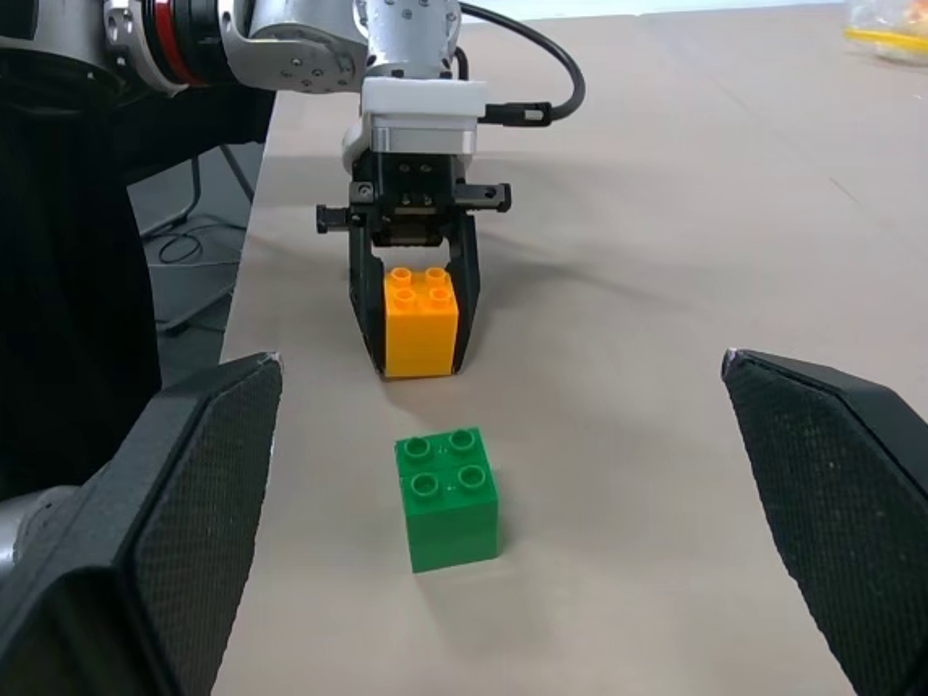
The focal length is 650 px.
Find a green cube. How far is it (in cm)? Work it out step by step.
Position in the image: (448, 492)
Edges: (439, 434), (460, 564)
Apparent span = sqrt((460 - 439)^2 + (564 - 434)^2) = 132 px
Actual span: about 4.3 cm
Distance = focal length * actual span / apparent span = 650 * 4.3 / 132 = 21.2 cm
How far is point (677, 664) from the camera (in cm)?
18.7
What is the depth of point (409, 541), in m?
0.205
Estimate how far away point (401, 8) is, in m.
0.315
